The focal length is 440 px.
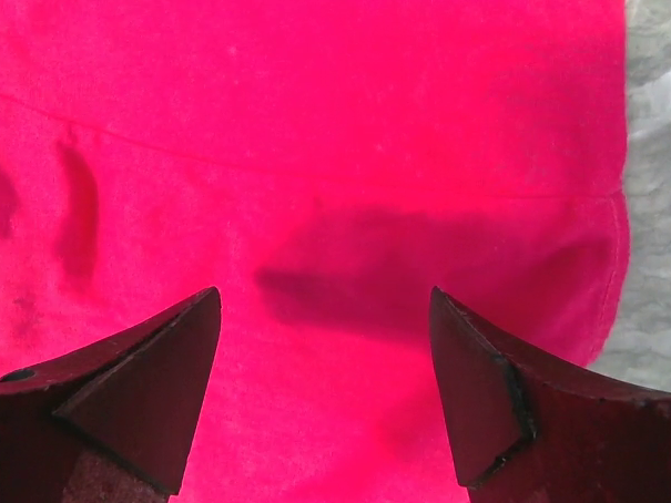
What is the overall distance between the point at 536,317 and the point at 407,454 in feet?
0.259

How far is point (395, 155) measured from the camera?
0.142 m

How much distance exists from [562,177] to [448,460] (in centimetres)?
11.9

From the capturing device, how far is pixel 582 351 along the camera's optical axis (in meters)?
0.151

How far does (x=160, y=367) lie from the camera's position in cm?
10.1

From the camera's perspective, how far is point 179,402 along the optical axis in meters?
0.112

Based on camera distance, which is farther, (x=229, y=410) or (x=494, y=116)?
(x=229, y=410)

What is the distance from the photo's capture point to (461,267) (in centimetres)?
15.0

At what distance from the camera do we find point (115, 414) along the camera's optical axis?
0.082 m

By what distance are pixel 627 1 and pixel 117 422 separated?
16.4 centimetres

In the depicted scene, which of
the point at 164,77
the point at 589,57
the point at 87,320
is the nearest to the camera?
the point at 589,57

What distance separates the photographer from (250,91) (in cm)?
14.3

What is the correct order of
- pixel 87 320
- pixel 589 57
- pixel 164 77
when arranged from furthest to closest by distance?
pixel 87 320 → pixel 164 77 → pixel 589 57

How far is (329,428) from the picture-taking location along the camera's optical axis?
18.3 cm

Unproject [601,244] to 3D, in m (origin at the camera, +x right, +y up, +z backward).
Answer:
(0.086, 0.002, -0.138)

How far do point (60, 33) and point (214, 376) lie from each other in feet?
0.458

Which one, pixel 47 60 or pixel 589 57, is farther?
pixel 47 60

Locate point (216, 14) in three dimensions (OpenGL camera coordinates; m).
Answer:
(-0.038, 0.075, -0.137)

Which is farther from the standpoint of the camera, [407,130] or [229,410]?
[229,410]

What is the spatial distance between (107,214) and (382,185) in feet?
0.348

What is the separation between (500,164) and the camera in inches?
5.37

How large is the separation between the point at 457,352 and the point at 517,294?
0.164 feet

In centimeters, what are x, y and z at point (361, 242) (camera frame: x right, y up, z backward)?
(0.9, 0.3, -15.4)
